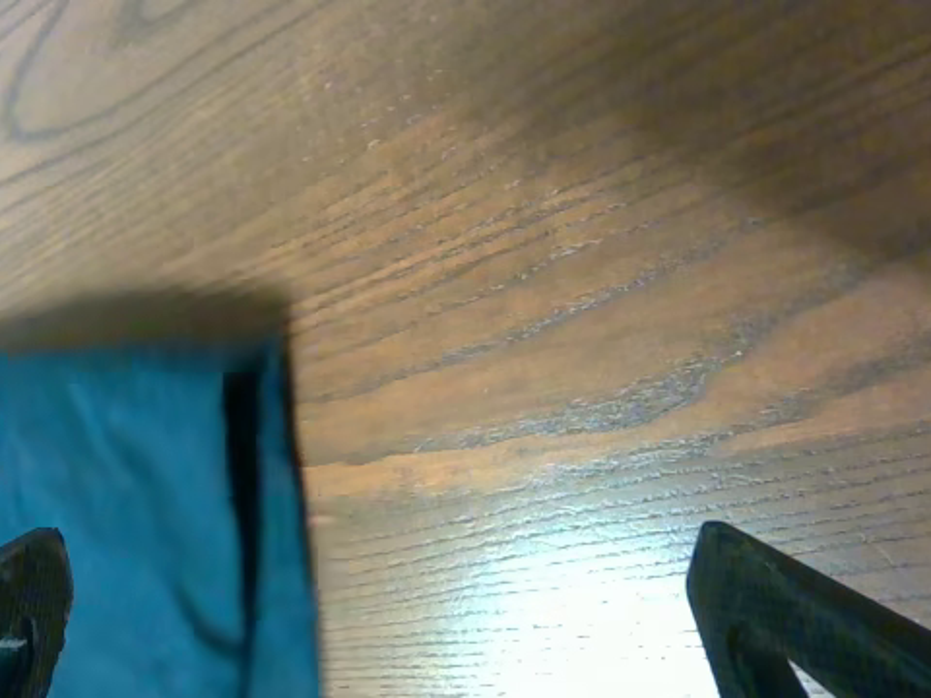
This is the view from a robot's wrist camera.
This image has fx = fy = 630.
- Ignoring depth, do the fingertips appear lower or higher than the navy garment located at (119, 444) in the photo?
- In the photo, the fingertips appear lower than the navy garment located at (119, 444).
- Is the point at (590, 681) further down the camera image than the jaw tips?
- Yes.
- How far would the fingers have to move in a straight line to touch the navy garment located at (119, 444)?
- About 222 mm straight-line.
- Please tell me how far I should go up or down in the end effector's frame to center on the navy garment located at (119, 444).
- The gripper should go 88 mm down.
